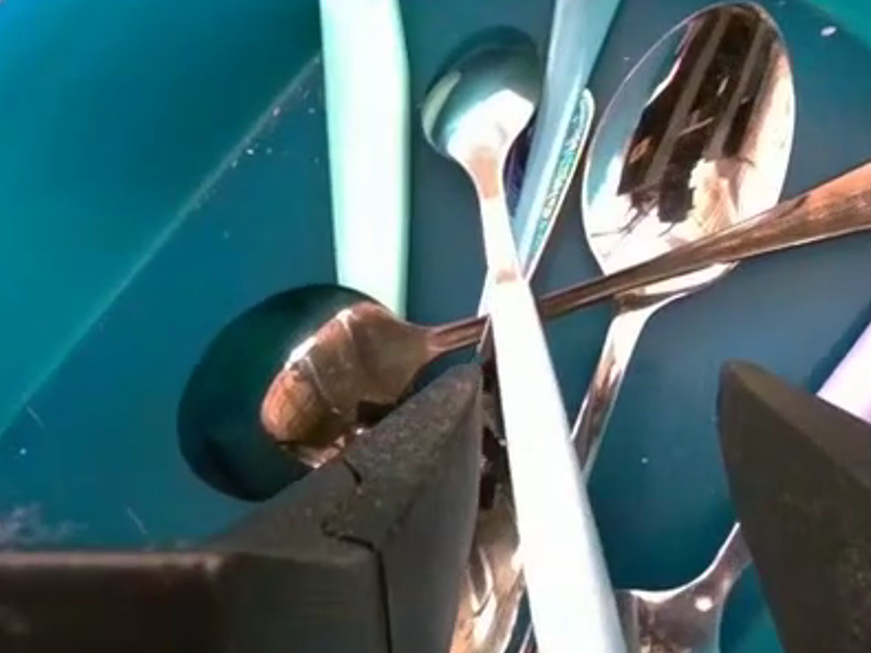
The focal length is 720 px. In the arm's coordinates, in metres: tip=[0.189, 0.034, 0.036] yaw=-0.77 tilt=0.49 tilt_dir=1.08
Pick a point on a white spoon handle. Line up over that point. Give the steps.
White spoon handle: pixel (541, 459)
Where the gripper would land: (615, 380)
Offset right in the picture: about -0.014 m
Offset up in the picture: about -0.015 m
Picture right, in the arm's axes = (cos(yaw), sin(yaw)) = (cos(-0.77), sin(-0.77)) = (0.718, -0.696)
Picture up, in the arm's axes = (-sin(yaw), cos(yaw)) = (0.696, 0.718)
Move = offset right * picture right + offset up * picture up = -0.014 * (0.718, -0.696) + (-0.015) * (0.696, 0.718) = (-0.020, -0.001) m
New position = tip + move = (0.189, 0.034) + (-0.020, -0.001) = (0.169, 0.033) m
Length of the move = sqrt((-0.020)^2 + (-0.001)^2) = 0.02002 m
Already lined up (within 0.02 m)? 0.02002 >= 0.02, so no
